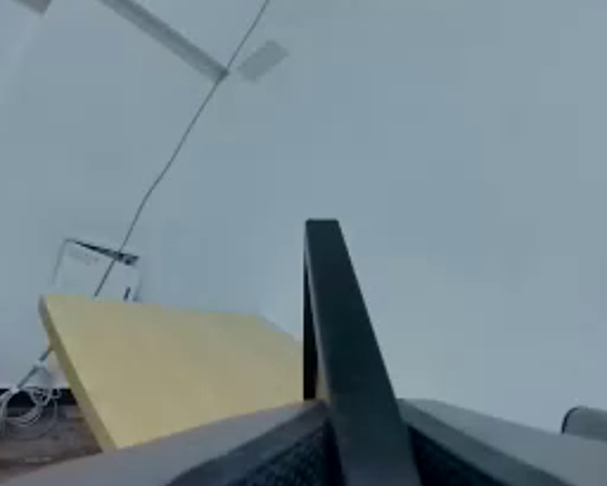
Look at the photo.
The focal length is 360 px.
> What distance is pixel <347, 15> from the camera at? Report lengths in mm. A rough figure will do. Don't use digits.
one thousand one hundred thirty-two millimetres
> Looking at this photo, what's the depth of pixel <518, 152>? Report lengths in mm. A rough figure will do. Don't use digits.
seven hundred fifteen millimetres
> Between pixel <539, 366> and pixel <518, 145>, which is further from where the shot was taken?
pixel <518, 145>
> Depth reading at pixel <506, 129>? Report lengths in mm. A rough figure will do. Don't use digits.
seven hundred forty-one millimetres
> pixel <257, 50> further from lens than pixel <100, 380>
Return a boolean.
true
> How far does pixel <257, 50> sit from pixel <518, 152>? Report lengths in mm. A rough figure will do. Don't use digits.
one thousand eight millimetres
